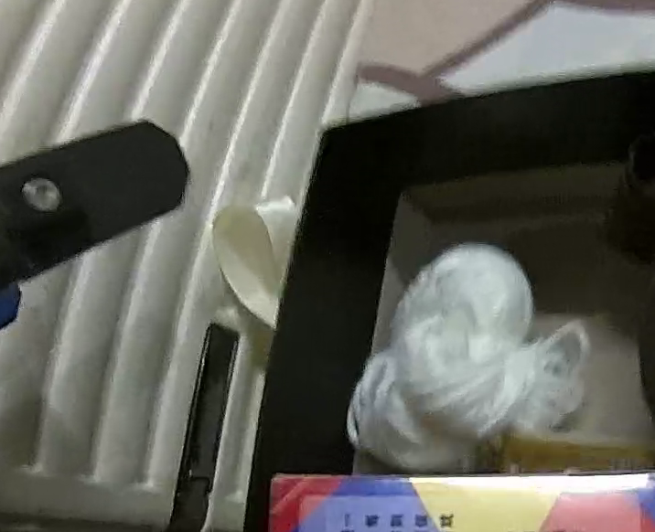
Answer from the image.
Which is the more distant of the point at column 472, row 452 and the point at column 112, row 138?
The point at column 472, row 452
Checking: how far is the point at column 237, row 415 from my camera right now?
28.5cm
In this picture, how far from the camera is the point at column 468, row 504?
12.1cm
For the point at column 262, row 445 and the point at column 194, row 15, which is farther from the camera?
The point at column 194, row 15
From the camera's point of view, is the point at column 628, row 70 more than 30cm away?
Nope
